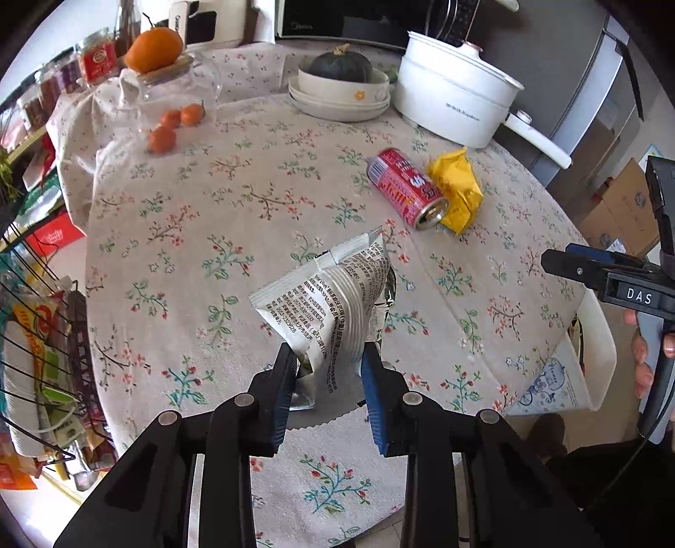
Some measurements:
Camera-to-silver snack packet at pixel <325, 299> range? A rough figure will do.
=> 11 cm
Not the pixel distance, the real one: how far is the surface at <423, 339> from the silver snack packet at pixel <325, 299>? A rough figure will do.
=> 12 cm
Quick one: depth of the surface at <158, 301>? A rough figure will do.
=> 18 cm
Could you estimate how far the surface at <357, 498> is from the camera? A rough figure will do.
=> 13 cm
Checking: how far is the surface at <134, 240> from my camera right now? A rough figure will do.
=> 20 cm
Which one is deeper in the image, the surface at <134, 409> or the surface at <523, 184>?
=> The surface at <523, 184>
